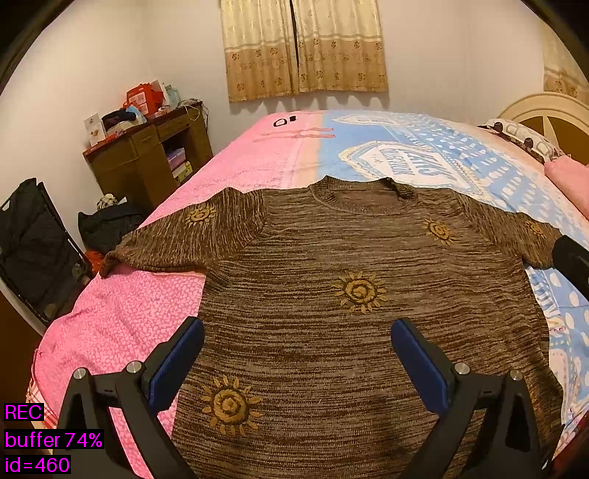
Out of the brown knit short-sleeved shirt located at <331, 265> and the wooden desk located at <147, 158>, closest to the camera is the brown knit short-sleeved shirt.
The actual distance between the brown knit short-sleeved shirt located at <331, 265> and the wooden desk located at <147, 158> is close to 162.1 centimeters.
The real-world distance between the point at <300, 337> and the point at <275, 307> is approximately 3.9 centimeters.
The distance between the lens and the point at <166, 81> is 154.1 centimeters.
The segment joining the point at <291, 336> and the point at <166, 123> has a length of 189.5 centimeters.
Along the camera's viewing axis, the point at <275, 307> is 20.6 centimeters out.
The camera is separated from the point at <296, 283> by 22.4 centimeters.
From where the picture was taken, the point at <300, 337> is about 18.3 centimeters away.
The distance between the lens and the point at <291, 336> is 18.4 centimeters.
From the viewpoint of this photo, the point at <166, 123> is 134.6 centimeters away.
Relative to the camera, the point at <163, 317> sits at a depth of 20.2 centimeters.
